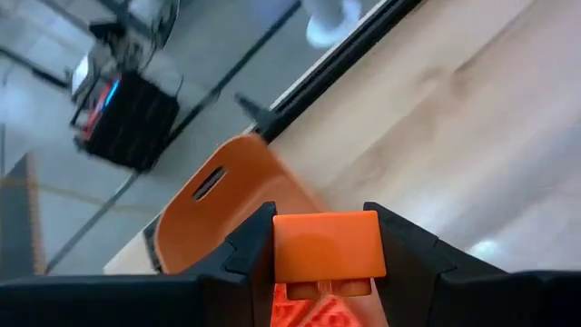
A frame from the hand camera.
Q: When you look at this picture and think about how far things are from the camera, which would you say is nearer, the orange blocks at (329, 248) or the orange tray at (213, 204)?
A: The closer one is the orange blocks.
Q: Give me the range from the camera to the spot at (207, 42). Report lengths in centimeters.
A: Estimated at 206.9cm.
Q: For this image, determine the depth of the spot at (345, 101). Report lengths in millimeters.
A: About 333mm from the camera.
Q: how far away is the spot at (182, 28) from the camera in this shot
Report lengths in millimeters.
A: Around 2302mm.
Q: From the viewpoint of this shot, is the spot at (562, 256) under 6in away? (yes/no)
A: no
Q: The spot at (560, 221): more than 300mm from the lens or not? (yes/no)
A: no
